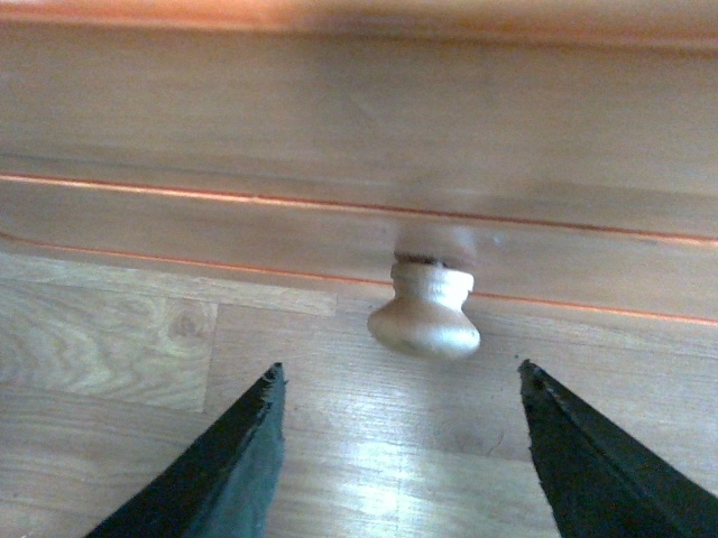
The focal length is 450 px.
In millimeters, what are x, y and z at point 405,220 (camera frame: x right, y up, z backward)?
(8, 10, -79)

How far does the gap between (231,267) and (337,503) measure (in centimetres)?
33.4

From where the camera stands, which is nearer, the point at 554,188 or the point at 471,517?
the point at 554,188

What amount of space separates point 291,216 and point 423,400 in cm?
35.5

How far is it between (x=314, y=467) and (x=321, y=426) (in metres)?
0.037

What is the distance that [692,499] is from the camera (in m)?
0.061

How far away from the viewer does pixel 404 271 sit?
94 mm

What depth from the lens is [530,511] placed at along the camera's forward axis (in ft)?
1.247

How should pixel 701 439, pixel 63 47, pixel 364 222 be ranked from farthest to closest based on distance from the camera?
pixel 701 439 → pixel 364 222 → pixel 63 47

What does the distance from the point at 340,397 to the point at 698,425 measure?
1.021 feet

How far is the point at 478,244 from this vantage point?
8.8 centimetres

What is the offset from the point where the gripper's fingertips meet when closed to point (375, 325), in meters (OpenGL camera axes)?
(-0.004, 0.011, 0.004)

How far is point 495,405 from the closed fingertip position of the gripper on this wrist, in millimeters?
335

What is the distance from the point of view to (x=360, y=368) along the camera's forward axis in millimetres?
422

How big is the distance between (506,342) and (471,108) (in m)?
0.391

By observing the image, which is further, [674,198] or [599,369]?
[599,369]

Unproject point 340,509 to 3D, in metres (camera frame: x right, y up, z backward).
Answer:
(-0.017, -0.211, -0.398)

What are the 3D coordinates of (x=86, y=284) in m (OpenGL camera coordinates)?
(-0.293, -0.010, -0.475)

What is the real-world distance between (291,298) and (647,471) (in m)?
0.395

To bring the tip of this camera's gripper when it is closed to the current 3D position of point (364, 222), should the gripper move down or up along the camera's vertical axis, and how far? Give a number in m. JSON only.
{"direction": "up", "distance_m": 0.032}

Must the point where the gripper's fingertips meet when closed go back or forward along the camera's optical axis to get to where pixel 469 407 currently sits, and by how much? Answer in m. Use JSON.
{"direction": "forward", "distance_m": 0.302}

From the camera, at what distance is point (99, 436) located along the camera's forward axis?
17.17 inches

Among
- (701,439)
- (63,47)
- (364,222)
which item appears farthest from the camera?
(701,439)

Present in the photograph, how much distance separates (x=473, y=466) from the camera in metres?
0.392

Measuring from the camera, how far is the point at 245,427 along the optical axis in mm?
78

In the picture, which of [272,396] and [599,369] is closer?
[272,396]

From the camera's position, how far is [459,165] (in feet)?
0.205
